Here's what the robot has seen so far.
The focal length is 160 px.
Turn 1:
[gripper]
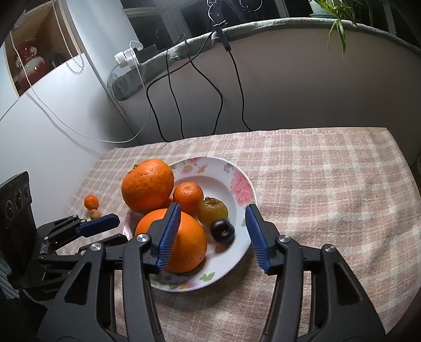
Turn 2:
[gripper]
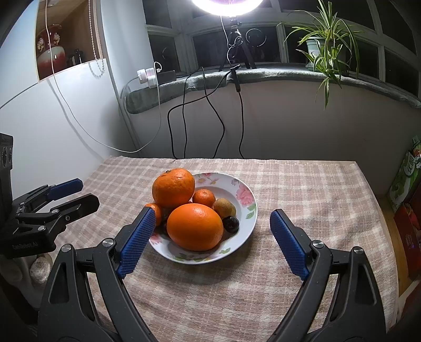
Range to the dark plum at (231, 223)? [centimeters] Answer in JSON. {"estimate_cm": 21.4}
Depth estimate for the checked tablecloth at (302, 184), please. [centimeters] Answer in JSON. {"estimate_cm": 28.6}
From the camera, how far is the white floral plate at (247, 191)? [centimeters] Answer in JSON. {"estimate_cm": 25.9}
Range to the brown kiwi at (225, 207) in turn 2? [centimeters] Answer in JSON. {"estimate_cm": 23.8}
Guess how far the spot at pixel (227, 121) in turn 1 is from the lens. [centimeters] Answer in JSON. {"estimate_cm": 44.8}
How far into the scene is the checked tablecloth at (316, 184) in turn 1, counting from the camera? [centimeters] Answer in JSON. {"estimate_cm": 17.3}
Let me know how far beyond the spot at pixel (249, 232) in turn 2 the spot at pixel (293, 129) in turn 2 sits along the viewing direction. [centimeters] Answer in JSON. {"estimate_cm": 23.2}
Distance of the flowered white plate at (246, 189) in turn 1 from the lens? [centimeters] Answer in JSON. {"estimate_cm": 17.2}
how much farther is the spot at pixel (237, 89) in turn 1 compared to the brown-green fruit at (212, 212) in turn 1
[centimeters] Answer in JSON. {"estimate_cm": 20.0}
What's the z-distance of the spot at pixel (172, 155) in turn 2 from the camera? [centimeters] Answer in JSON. {"estimate_cm": 64.3}
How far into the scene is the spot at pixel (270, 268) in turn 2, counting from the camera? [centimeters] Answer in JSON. {"estimate_cm": 17.4}
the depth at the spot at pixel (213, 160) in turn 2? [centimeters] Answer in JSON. {"estimate_cm": 41.2}
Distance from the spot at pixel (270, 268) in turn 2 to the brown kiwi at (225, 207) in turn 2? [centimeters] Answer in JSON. {"estimate_cm": 11.2}
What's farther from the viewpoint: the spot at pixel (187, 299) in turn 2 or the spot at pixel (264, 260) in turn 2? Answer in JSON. {"estimate": "spot at pixel (264, 260) in turn 2"}
